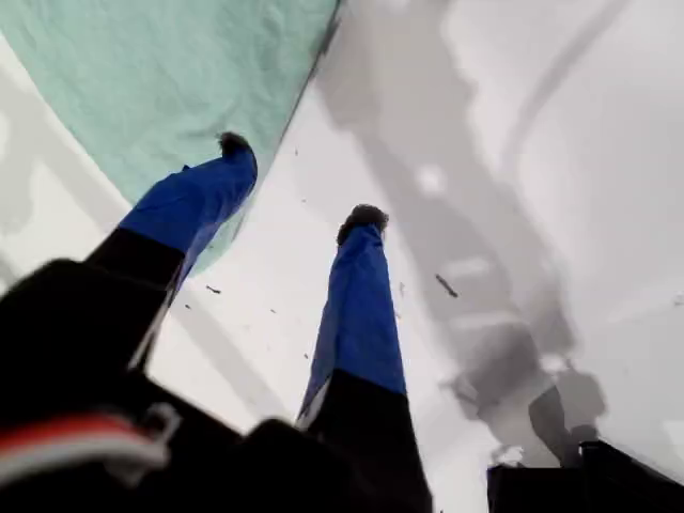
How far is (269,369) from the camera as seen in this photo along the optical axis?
352mm

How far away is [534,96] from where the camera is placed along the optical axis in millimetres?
208

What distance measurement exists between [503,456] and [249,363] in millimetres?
170

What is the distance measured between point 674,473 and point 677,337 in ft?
0.268

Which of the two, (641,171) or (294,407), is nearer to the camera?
(641,171)

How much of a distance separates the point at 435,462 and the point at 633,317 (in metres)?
0.147

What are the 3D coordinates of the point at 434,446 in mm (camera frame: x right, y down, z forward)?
(57, 112, 312)

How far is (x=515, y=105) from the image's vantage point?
0.694 feet

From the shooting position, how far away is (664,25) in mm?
183

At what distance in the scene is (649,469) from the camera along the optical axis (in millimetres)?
261

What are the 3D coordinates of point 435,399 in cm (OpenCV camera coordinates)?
(5.5, 8.0, 29.6)

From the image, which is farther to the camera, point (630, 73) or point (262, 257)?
point (262, 257)

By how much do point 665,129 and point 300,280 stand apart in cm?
18.9

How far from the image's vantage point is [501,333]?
0.261 metres

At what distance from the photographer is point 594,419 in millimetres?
264

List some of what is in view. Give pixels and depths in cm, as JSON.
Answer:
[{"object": "table", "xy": [557, 160], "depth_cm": 21.5}]

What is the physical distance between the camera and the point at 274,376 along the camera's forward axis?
0.353m
